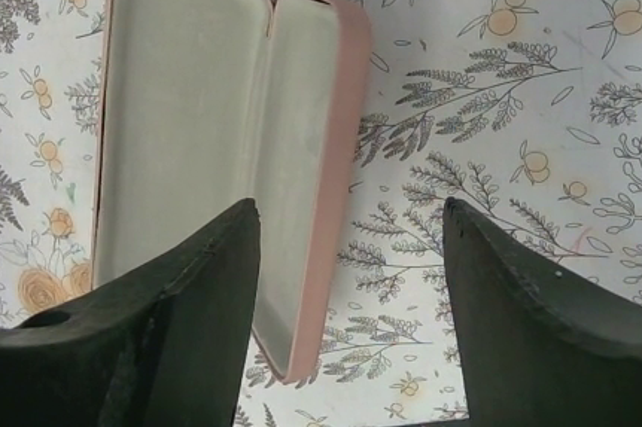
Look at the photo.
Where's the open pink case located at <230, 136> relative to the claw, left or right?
left
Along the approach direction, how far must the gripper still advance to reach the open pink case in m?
0.106
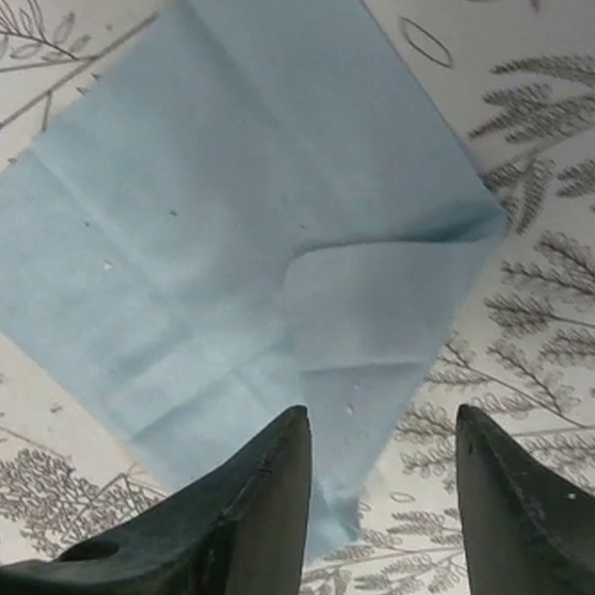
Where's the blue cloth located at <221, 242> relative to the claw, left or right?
left
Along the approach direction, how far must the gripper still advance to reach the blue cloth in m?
0.046
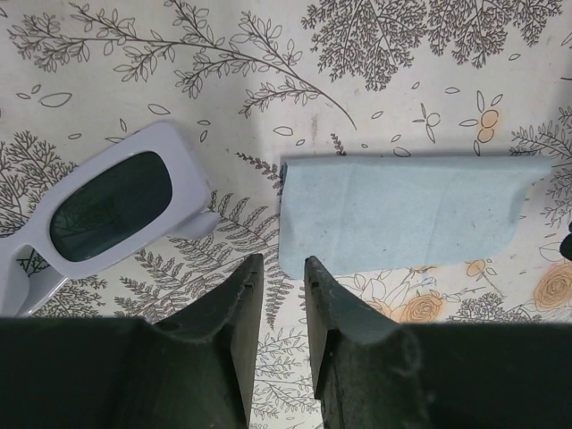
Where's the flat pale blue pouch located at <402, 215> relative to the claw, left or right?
right
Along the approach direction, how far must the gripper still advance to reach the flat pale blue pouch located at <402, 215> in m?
0.039
